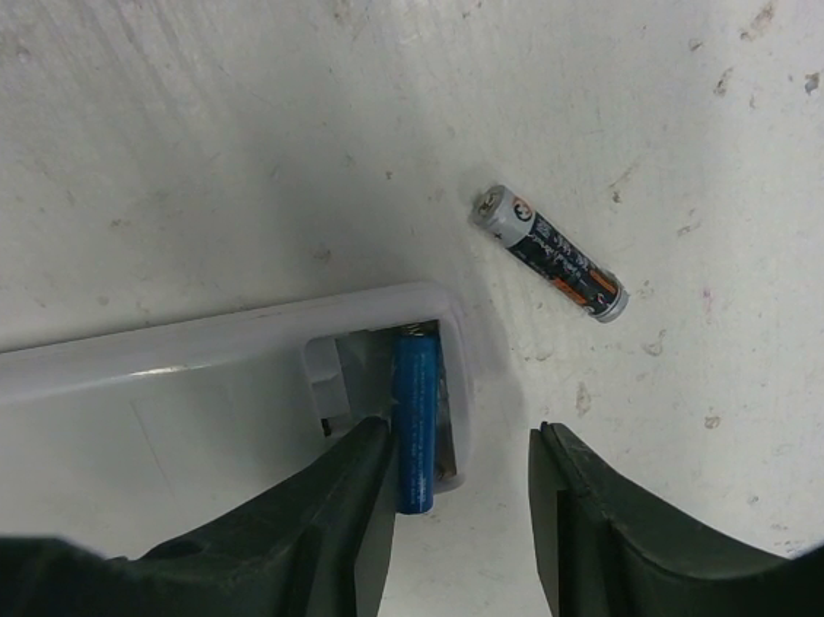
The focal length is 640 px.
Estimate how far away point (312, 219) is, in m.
0.131
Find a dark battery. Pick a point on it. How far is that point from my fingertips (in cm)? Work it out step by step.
Where the fingertips would meet: pixel (462, 427), depth ≈ 14.9 cm
Dark battery: pixel (547, 251), depth ≈ 13.6 cm
Forward = object depth − fingertip depth = 13.6 − 14.9 = -1.3 cm
Right of the fingertips ≈ 1.8 cm
Down from the fingertips ≈ -3.9 cm
Straight-line distance = √(forward² + right² + down²) = √((-1.3)² + 1.8² + (-3.9)²) = 4.5 cm
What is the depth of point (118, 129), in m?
0.114
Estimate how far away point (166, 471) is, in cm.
13.5
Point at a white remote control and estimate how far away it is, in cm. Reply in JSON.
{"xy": [124, 423], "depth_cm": 12.7}
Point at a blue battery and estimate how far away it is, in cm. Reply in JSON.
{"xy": [413, 416], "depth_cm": 13.5}
